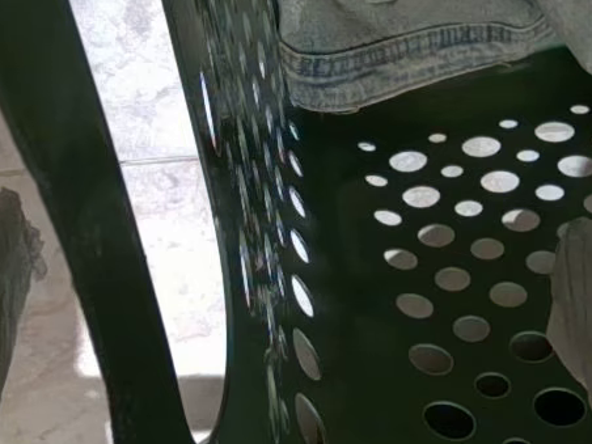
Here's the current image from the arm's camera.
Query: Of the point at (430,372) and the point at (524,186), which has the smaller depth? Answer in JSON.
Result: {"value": "point at (430,372)"}
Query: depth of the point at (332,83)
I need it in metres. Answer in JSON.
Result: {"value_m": 0.403}
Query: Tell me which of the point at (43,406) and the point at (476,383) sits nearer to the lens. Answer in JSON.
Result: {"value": "point at (476,383)"}
